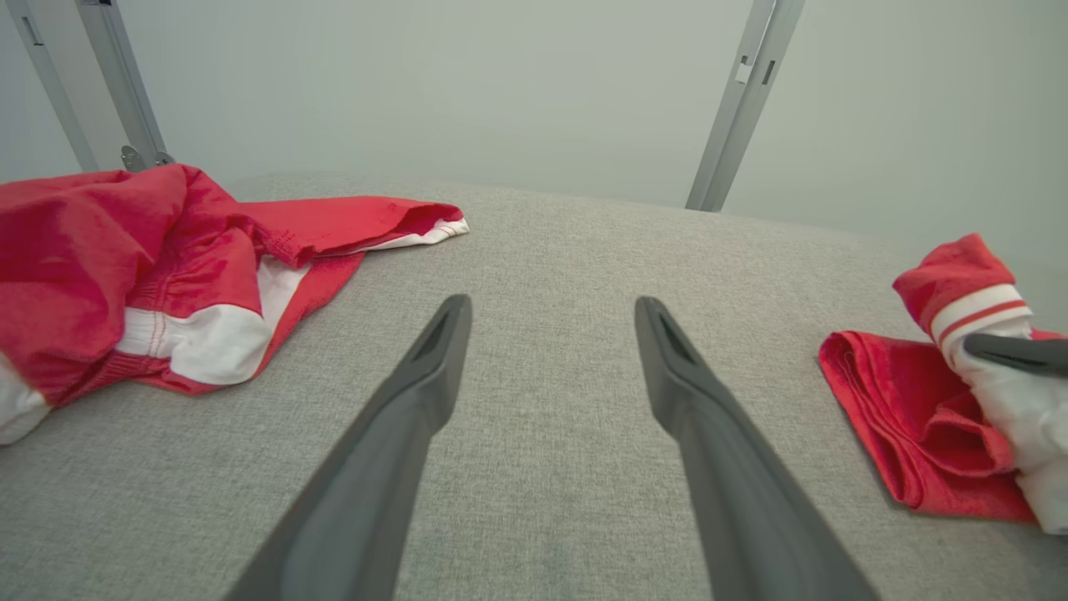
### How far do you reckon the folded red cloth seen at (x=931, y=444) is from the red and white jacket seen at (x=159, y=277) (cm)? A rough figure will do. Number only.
39

